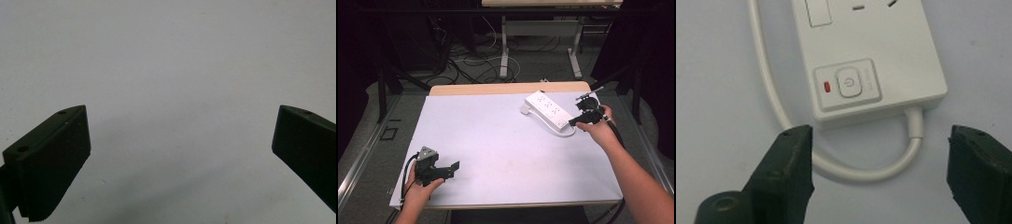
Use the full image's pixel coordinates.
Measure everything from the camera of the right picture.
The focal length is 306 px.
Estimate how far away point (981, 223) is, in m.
0.081
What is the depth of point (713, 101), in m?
0.206
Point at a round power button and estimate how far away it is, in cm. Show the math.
Position in the image: (849, 83)
Opposite edges: (846, 67), (852, 97)
Apparent size = √((852 - 846)² + (97 - 67)²) = 31 px
Physical size ≈ 1.9 cm
Distance from the camera = focal length · physical size / apparent size = 306 · 1.9 / 31 = 18.8 cm
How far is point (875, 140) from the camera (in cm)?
20.2
